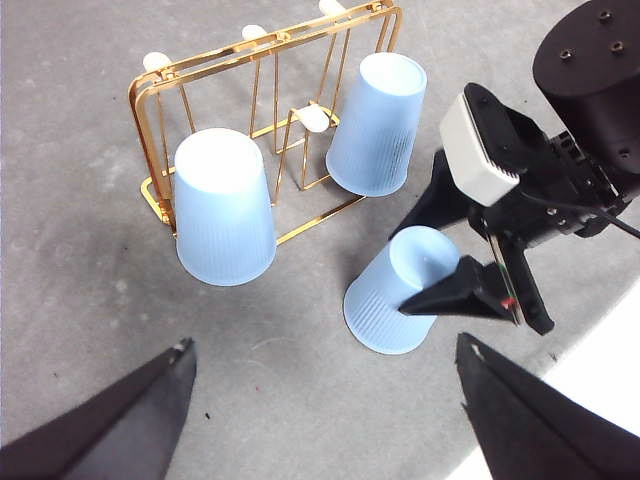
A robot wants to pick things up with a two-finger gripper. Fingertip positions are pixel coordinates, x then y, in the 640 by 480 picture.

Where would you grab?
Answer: [[161, 201], [279, 196]]

